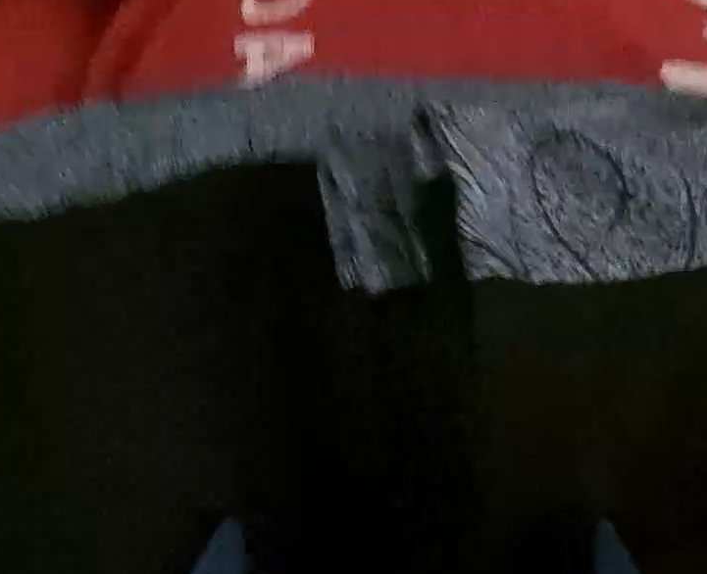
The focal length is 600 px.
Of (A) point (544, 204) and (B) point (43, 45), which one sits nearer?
(A) point (544, 204)

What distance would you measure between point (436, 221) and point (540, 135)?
0.041m

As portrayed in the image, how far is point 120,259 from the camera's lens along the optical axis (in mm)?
172

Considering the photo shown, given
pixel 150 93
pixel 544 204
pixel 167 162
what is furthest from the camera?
pixel 150 93

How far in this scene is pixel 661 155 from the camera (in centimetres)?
16.5

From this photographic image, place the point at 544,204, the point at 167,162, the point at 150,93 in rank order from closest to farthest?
1. the point at 544,204
2. the point at 167,162
3. the point at 150,93

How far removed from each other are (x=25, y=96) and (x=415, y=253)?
0.199 metres

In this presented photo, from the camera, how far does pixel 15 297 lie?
16.9 centimetres

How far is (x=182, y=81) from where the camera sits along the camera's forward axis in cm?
22.9

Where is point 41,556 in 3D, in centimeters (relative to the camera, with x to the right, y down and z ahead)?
(-8.9, 7.1, 14.1)

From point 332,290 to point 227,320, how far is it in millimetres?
30

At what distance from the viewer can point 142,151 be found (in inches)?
6.98

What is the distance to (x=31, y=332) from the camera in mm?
165

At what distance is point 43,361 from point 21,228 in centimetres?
4.7

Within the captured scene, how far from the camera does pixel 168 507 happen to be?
0.478 ft

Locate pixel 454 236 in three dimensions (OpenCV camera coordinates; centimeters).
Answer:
(2.6, -1.3, 15.3)

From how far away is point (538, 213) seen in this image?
153 millimetres

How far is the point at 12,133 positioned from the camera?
177 millimetres

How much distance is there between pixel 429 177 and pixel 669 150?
78mm

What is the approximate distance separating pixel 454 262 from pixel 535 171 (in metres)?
0.033

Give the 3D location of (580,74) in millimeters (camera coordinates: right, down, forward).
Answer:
(89, -88, 223)

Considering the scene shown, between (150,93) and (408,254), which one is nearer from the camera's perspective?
(408,254)

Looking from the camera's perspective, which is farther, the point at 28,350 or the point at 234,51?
the point at 234,51
